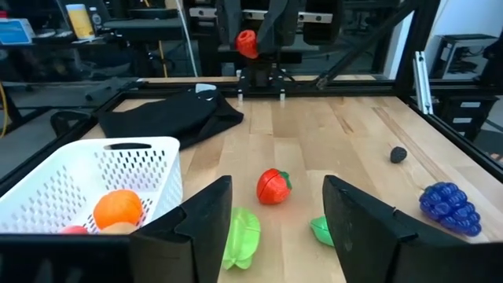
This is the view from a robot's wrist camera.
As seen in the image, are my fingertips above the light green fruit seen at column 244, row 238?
Yes.
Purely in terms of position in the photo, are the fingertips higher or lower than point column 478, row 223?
Higher.
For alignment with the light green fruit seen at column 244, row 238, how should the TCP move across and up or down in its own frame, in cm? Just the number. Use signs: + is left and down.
(+2.0, +12.0)
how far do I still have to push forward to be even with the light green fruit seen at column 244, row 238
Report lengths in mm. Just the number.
109
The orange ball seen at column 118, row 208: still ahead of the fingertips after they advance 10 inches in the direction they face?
No.
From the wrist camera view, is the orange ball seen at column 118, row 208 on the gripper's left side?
Yes.
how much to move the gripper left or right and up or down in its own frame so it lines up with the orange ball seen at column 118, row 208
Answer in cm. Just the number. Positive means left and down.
(+16.4, +11.1)
